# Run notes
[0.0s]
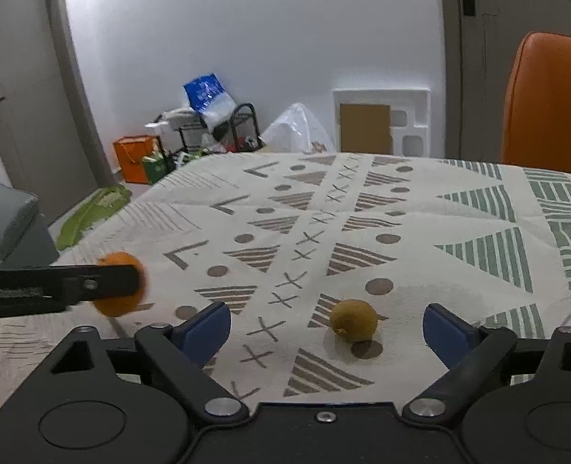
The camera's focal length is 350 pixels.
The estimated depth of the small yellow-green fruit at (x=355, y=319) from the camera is 19.2cm.
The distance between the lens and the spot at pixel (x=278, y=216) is 33.2cm.
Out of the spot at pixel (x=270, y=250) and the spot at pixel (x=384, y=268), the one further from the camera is the spot at pixel (x=270, y=250).
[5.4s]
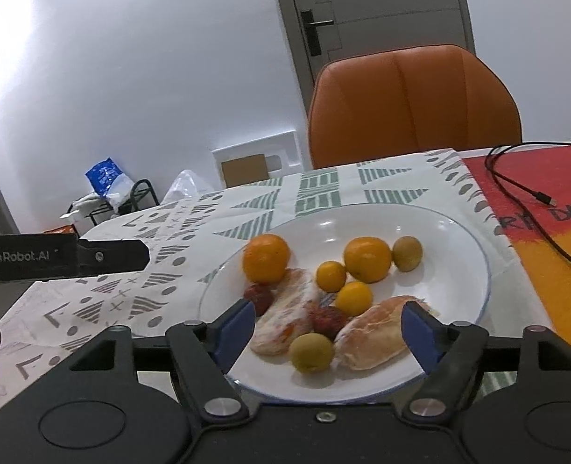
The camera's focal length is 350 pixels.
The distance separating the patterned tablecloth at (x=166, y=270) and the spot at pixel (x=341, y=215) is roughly 21.1cm.
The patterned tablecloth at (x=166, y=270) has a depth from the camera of 38.9cm.
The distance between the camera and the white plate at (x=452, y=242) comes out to 24.2cm.
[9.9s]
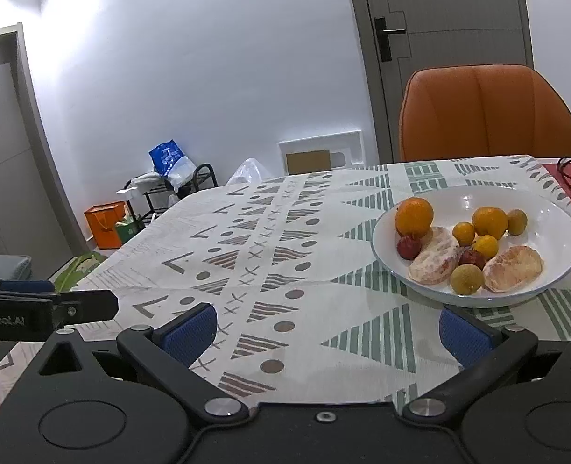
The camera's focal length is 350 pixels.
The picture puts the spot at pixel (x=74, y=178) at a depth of 249.6cm.
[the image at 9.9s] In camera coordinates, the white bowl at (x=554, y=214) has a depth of 27.8cm.
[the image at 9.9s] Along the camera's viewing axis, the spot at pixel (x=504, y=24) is 124.2cm out.
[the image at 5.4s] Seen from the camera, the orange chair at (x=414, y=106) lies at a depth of 71.4cm.
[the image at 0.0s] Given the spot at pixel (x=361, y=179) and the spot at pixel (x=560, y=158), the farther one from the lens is the spot at pixel (x=560, y=158).
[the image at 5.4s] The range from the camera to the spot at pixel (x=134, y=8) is 147.5cm.
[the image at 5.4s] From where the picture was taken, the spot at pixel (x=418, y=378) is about 15.0cm away.
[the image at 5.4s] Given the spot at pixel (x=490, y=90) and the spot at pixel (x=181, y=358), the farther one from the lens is the spot at pixel (x=490, y=90).
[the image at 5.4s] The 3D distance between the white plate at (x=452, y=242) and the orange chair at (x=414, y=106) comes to 57.9cm.
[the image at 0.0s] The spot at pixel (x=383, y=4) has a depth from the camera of 123.7cm.
